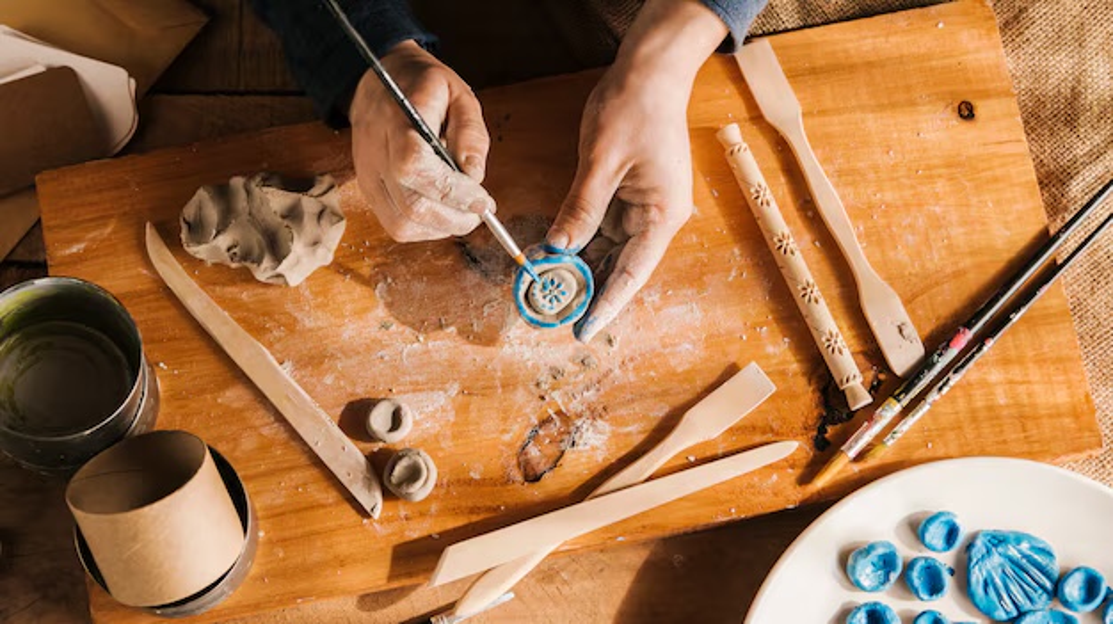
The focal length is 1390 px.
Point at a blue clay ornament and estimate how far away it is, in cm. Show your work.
Location: (553, 288)
Endpoints: (518, 308), (591, 271)
Span in pixels = √((591 − 518)² + (308 − 271)²) = 82 px
Physical span ≈ 4.1 cm
Distance from the camera = focal length × physical span ÷ span in pixels = 1390 × 4.1 ÷ 82 = 69.5 cm
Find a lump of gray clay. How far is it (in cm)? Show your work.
Location: (265, 226)
Endpoints: (182, 224), (344, 226)
Span in pixels = √((344 − 182)² + (226 − 224)²) = 162 px
Physical span ≈ 8.1 cm
Distance from the camera = focal length × physical span ÷ span in pixels = 1390 × 8.1 ÷ 162 = 69.5 cm
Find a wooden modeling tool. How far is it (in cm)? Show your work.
Location: (596, 512)
Endpoints: (432, 573), (799, 445)
Span in pixels = √((799 − 432)² + (573 − 445)²) = 389 px
Physical span ≈ 19.3 cm
Distance from the camera = focal length × physical span ÷ span in pixels = 1390 × 19.3 ÷ 389 = 69.0 cm
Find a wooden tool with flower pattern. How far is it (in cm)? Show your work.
Location: (793, 269)
Endpoints: (726, 127), (861, 404)
Span in pixels = √((861 − 726)² + (404 − 127)²) = 308 px
Physical span ≈ 15.8 cm
Distance from the camera = focal length × physical span ÷ span in pixels = 1390 × 15.8 ÷ 308 = 71.3 cm
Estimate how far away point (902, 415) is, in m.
0.71
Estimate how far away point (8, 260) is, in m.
0.80
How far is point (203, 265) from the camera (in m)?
0.71
